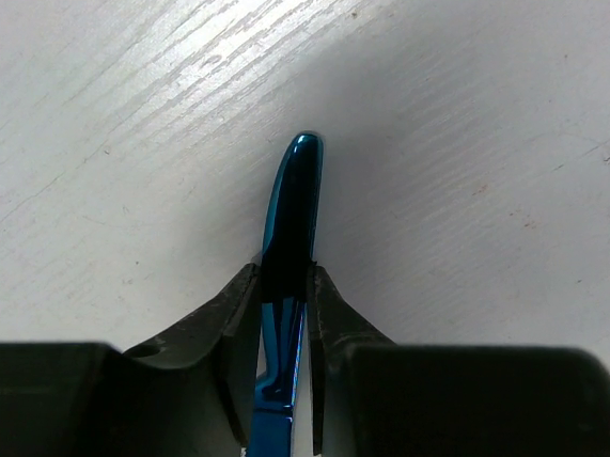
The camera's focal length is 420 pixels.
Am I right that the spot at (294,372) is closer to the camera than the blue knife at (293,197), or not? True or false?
True.

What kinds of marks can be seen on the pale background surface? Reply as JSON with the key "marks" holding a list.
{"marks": ["scratches", "small dark specks", "brownish spots"]}

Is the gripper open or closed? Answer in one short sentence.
The gripper is mostly closed, with only a narrow gap between its fingertips.

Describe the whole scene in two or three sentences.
A shiny, dark blue knife-like utensil with a rounded tip is seen against a pale surface. Two black gripper fingers reach in from the lower left and lower right, with their tips on either side of it. The pale surface is worn and has soft shadows across it.

